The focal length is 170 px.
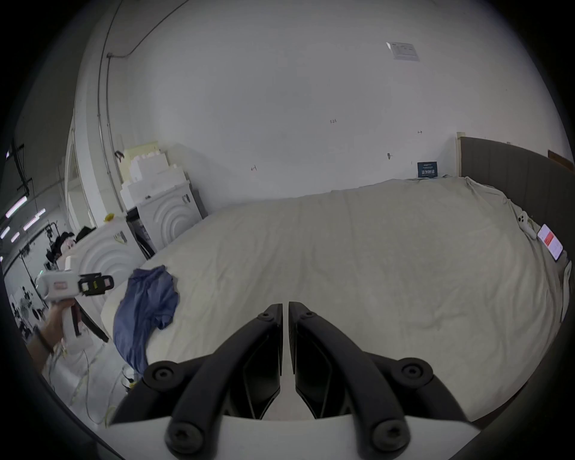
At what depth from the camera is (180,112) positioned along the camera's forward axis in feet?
3.598

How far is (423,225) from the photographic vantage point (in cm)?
46.8

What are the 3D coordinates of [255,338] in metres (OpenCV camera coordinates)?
(-0.014, 0.048, 0.065)

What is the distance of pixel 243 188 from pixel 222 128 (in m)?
0.523

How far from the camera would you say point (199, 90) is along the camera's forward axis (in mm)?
976

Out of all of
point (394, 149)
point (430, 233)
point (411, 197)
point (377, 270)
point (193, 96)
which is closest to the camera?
point (377, 270)

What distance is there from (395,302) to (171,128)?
1969mm

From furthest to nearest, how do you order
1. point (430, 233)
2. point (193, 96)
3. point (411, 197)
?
point (193, 96)
point (411, 197)
point (430, 233)

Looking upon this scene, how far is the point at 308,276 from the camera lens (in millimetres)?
432

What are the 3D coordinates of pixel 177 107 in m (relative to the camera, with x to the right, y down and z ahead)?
(-1.011, -1.123, 1.077)

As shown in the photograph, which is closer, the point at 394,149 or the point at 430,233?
the point at 430,233

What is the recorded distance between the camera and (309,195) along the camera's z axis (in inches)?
43.76

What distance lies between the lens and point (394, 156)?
3.100 feet

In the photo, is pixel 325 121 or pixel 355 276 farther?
pixel 325 121

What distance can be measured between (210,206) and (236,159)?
0.543m

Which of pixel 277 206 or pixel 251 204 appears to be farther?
pixel 251 204

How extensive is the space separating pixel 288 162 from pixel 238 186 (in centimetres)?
46.7

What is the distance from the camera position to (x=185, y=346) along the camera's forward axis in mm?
297

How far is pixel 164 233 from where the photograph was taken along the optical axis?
1.024m

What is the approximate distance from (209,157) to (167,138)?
60.2cm

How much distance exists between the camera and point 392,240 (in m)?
0.458

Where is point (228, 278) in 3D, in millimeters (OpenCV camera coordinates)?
(-187, 150, 502)

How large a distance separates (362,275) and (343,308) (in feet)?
0.355
